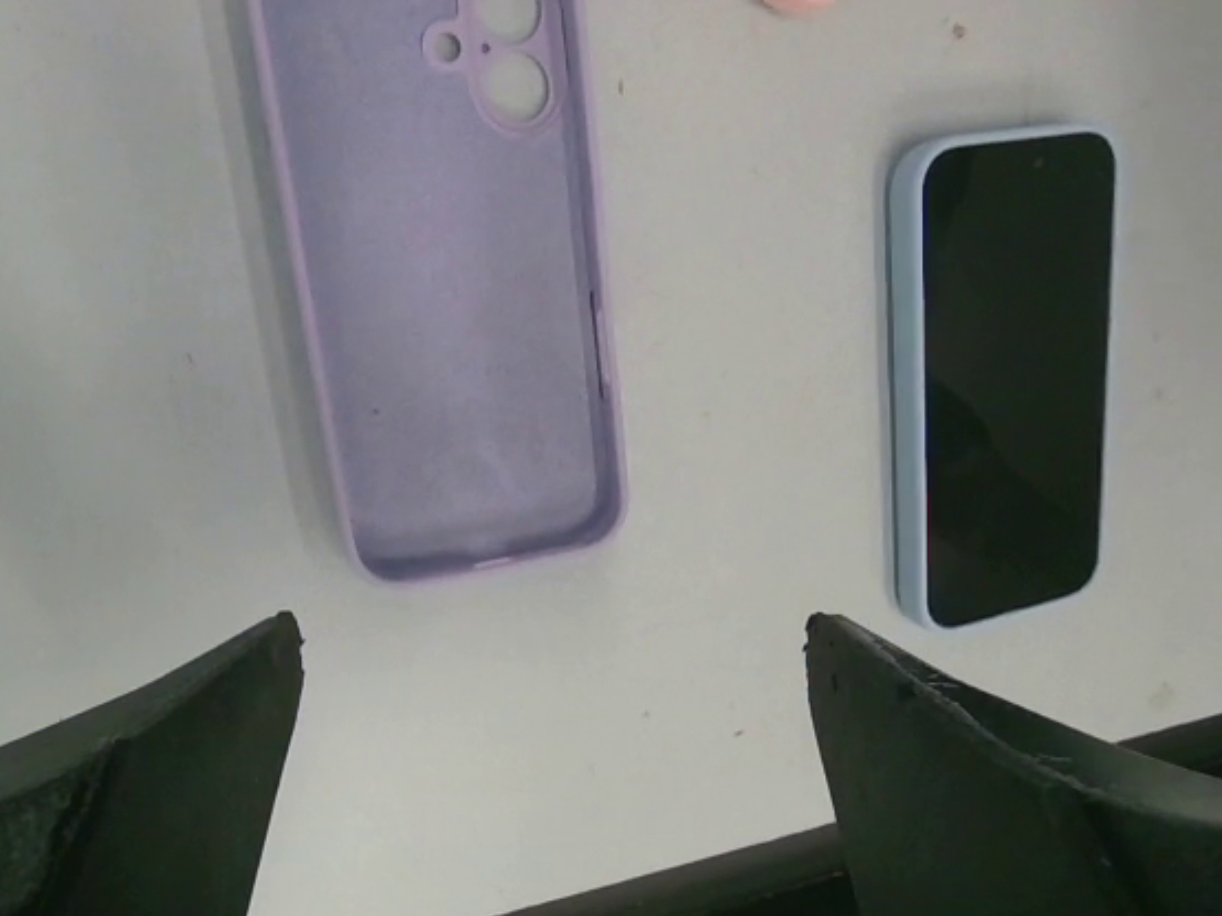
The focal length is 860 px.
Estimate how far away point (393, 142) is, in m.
0.203
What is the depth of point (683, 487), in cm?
24.8
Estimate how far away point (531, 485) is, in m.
0.233
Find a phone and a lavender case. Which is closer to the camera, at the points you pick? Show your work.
Phone: at (1000, 214), depth ≈ 24.6 cm
Lavender case: at (437, 210), depth ≈ 20.9 cm
Compare the depths: 20.9 < 24.6
Closer to the camera: lavender case
